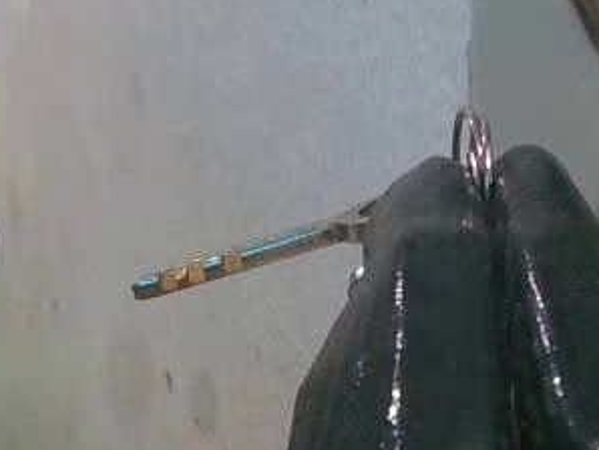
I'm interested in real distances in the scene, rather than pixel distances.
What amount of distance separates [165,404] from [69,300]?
0.536 feet

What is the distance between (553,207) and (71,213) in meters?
0.413

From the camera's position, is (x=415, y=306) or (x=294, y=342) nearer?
(x=415, y=306)

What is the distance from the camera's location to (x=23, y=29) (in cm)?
56.0

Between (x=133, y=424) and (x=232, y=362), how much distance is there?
4.84 inches

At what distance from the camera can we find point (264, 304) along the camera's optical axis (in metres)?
0.244

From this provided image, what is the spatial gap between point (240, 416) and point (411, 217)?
20.2cm

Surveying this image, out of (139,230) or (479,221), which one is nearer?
(479,221)

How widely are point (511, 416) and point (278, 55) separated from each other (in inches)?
6.93

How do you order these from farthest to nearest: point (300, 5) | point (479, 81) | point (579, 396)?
point (300, 5) → point (479, 81) → point (579, 396)

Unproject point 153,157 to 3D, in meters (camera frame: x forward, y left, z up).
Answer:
(0.332, 0.057, 0.027)

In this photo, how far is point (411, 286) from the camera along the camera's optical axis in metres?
0.067

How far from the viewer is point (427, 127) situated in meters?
0.164

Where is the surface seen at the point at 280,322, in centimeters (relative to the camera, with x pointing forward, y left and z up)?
(23.5, 0.5, -2.7)

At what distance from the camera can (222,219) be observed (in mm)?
271

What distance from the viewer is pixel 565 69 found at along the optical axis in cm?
12.4

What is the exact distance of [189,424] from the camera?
0.309 metres

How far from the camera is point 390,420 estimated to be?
0.060 meters

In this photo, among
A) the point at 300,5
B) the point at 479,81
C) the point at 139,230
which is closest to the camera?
the point at 479,81

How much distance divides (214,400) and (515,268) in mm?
227

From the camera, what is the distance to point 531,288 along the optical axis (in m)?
0.067

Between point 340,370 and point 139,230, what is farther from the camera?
point 139,230

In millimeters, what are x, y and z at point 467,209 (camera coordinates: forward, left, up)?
(78, -16, 1)
